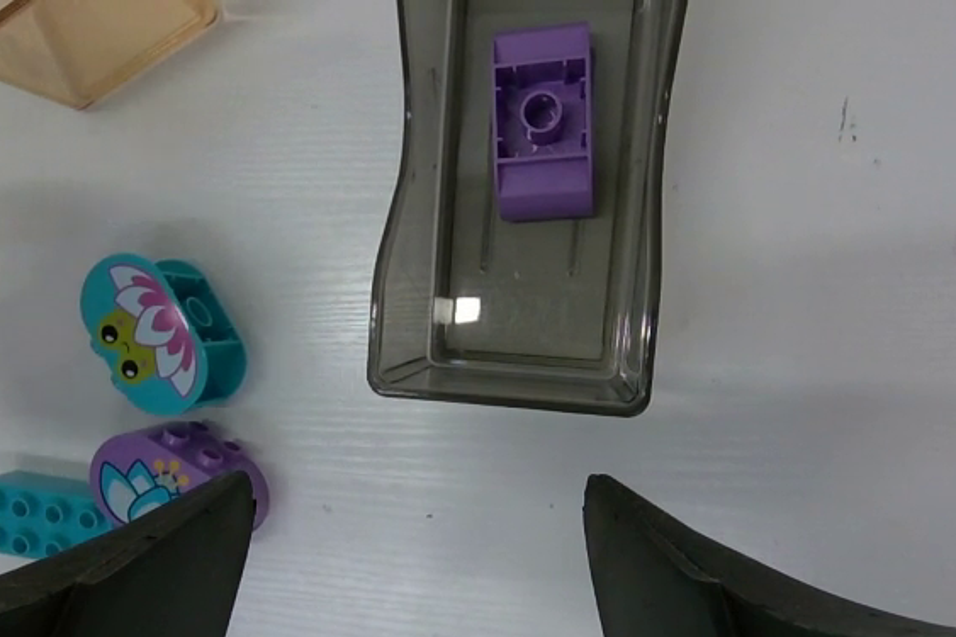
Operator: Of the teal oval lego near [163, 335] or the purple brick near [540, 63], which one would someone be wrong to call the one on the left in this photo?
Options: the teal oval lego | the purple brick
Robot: the purple brick
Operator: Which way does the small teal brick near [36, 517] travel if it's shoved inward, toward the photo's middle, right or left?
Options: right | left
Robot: right
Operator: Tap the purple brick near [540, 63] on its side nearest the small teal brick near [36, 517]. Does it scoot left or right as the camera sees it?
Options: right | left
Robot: right
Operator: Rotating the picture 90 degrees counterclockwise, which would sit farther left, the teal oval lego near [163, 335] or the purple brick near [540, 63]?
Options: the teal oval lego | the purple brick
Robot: the purple brick
